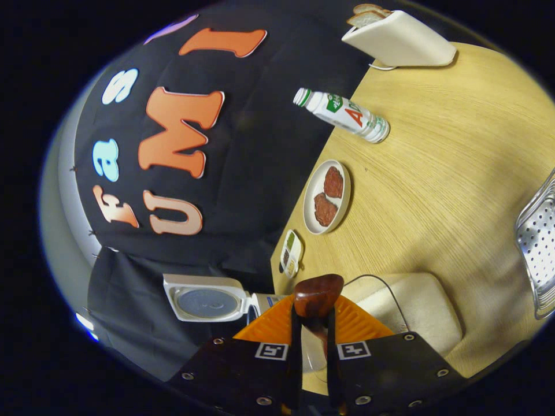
1. In this image, is pixel (199, 91) over 100cm away from the camera? (yes/no)
no
2. Check whether the distance from the camera to pixel (298, 296) is below 20cm. (yes/no)
yes
3. How much distance lies between pixel (209, 119) and pixel (199, 91), point to point in cm? Roughly is fine. Leave out the unit.
12
4. Which would the camera see as farther away: pixel (250, 191) or pixel (426, 173)?
pixel (250, 191)
5. Looking at this photo, what's the depth of pixel (341, 192) in cm? Roughly is fine. Leave out the unit.
40
6. Is pixel (209, 119) or pixel (463, 165) the nearer one?
pixel (463, 165)
